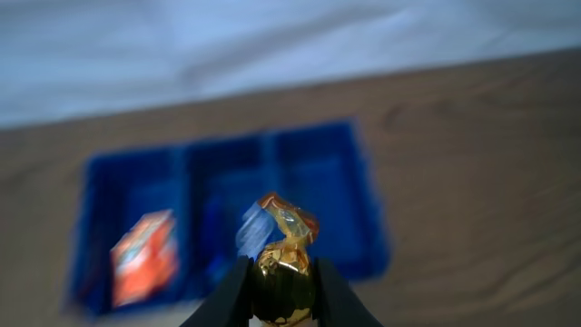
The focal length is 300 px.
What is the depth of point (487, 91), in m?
0.453
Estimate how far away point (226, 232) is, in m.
0.358
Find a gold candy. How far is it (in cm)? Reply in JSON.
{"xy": [283, 264], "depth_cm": 8.0}
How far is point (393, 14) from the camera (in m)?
0.376
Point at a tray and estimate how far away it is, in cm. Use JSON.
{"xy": [327, 154], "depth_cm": 39.4}
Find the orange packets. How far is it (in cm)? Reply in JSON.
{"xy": [143, 257], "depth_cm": 32.2}
